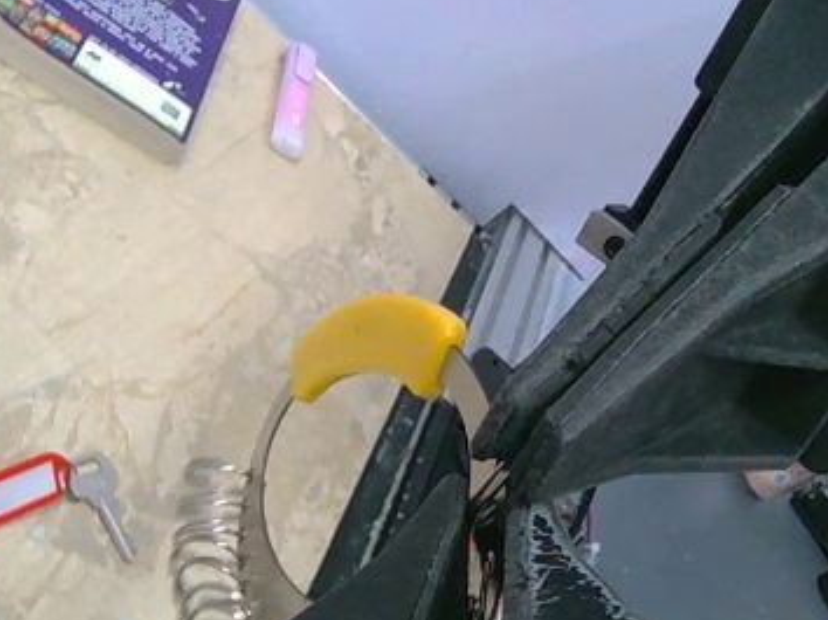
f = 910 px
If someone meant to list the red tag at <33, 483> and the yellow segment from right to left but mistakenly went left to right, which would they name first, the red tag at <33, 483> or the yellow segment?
The red tag.
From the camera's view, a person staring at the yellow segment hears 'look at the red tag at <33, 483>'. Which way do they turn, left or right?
Left.
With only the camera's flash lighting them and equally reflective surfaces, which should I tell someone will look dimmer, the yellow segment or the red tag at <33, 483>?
The red tag.
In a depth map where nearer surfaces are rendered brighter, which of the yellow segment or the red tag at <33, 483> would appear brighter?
The yellow segment.
